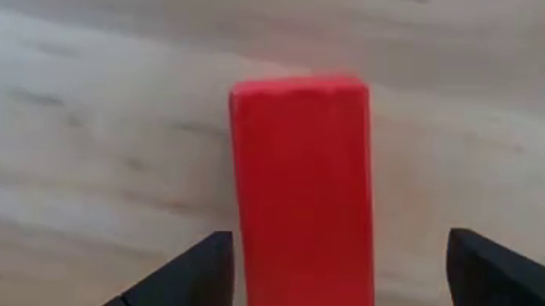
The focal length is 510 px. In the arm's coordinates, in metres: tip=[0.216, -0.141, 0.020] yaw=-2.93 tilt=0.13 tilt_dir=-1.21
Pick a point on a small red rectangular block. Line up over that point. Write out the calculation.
Small red rectangular block: pixel (302, 206)
Going straight down, the gripper lands at: (344, 231)
Error right in the image: about -0.010 m
Error up in the image: about 0.006 m
Image right, in the arm's axes = (cos(yaw), sin(yaw)) = (cos(-2.93), sin(-2.93)) = (-0.978, -0.210)
Image up, in the arm's axes = (-sin(yaw), cos(yaw)) = (0.210, -0.978)
Move = error right * image right + error up * image up = -0.010 * (-0.978, -0.210) + 0.006 * (0.210, -0.978) = (0.011, -0.004) m
Goal = tip + move = (0.216, -0.141) + (0.011, -0.004) = (0.227, -0.145) m
Length of the move = sqrt(0.011^2 + (-0.004)^2) = 0.012 m
Lined up before moving (within 0.02 m)? 0.012 < 0.02, so yes
